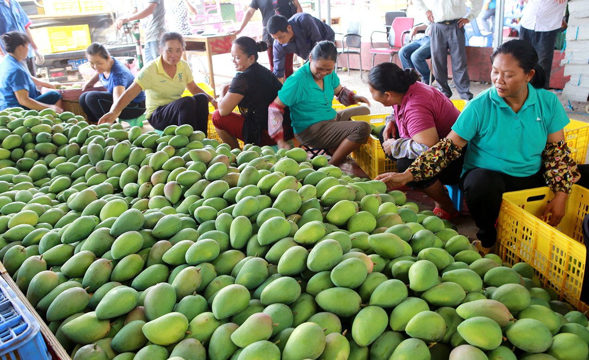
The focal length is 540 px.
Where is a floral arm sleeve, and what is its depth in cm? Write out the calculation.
Position in the image: (435, 159)
Opposite edges: (412, 174), (456, 145)
Span in pixels = √((456 − 412)² + (174 − 145)²) = 53 px
Real span ≈ 20.3 cm
Depth = focal length × real span ÷ span in pixels = 540 × 20.3 ÷ 53 = 206.8 cm
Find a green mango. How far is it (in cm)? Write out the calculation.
Position in the image: (86, 328)
Opposite edges: (63, 332), (109, 325)
Span in pixels = √((109 − 63)² + (332 − 325)²) = 47 px
Real span ≈ 11.4 cm
Depth = focal length × real span ÷ span in pixels = 540 × 11.4 ÷ 47 = 131.0 cm
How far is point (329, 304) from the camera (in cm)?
129.9
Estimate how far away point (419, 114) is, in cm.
225.4
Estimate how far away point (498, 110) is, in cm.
201.7
